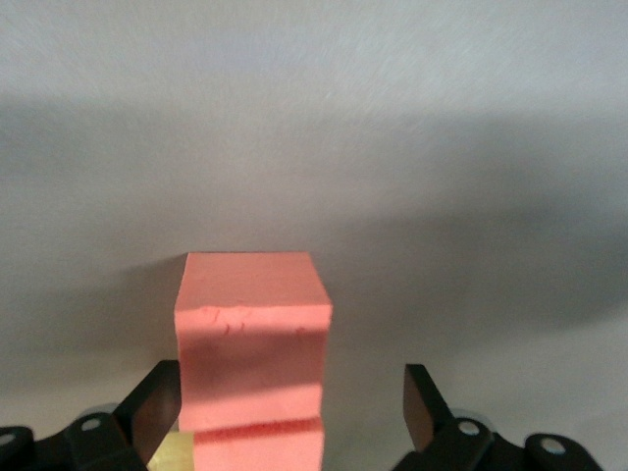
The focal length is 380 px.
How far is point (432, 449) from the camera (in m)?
0.093
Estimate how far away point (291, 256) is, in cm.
18.9
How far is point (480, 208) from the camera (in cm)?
21.4
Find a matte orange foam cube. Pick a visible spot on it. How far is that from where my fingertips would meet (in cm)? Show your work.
Where the fingertips would meet: at (293, 383), depth ≈ 16.4 cm
Matte orange foam cube: at (253, 311), depth ≈ 13.7 cm
Ahead = object depth - fingertip depth = 13.7 - 16.4 = -2.7 cm
Right of the fingertips ≈ -1.2 cm
Down from the fingertips ≈ -3.6 cm
Distance = sqrt(ahead^2 + right^2 + down^2) = sqrt((-2.7)^2 + (-1.2)^2 + (-3.6)^2) = 4.7 cm
